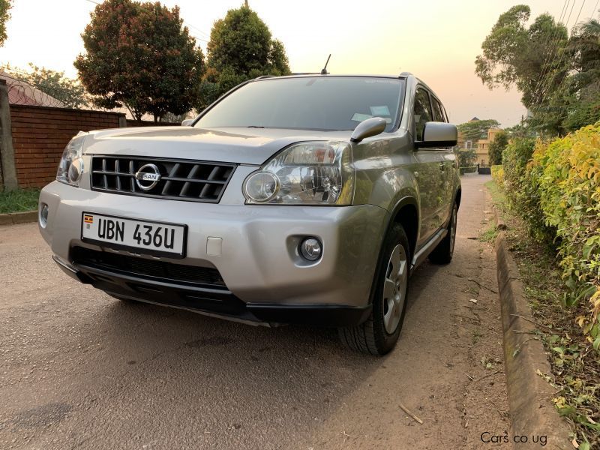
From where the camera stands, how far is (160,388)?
219 cm

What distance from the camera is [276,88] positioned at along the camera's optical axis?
354 centimetres

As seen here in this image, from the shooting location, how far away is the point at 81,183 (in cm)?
235

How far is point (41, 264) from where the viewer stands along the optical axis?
4.31m

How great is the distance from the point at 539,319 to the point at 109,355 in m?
2.58

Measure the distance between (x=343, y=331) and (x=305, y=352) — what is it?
0.33 m

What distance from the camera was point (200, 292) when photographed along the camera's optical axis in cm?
200

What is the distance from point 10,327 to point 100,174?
4.27 ft

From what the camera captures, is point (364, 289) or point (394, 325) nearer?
point (364, 289)

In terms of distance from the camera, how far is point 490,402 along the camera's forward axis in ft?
7.21

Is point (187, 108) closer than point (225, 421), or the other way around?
point (225, 421)

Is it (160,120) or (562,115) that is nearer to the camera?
(160,120)

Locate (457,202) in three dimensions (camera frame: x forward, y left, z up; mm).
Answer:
(5312, -1876, 272)

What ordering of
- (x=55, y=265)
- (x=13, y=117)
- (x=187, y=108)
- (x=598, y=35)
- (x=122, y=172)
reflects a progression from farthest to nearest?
1. (x=598, y=35)
2. (x=187, y=108)
3. (x=13, y=117)
4. (x=55, y=265)
5. (x=122, y=172)

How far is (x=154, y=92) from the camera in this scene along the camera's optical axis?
36.3ft

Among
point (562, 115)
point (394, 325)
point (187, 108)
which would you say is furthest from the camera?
point (562, 115)

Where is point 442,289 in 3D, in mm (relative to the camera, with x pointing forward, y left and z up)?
(4055, -1296, -588)

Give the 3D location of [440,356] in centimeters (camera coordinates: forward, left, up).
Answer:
(270, -85, -79)

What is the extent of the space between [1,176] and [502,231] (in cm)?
820

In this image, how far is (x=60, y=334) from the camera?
2744mm

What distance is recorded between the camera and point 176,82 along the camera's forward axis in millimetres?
11125

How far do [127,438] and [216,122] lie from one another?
2.19 metres

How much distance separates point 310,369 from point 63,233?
147 centimetres
